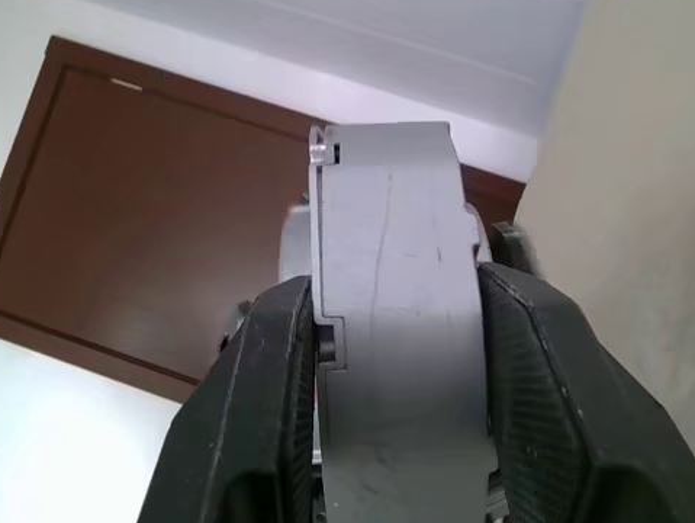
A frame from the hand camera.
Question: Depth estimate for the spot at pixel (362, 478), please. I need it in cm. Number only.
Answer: 9.7

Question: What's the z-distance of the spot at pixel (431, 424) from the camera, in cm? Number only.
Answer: 9.2

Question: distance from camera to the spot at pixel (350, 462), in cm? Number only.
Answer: 9.5

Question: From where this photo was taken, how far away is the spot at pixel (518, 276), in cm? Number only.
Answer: 8.8

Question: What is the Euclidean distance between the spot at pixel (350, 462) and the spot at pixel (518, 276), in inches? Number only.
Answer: 1.6

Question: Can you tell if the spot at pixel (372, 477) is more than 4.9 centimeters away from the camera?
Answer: Yes

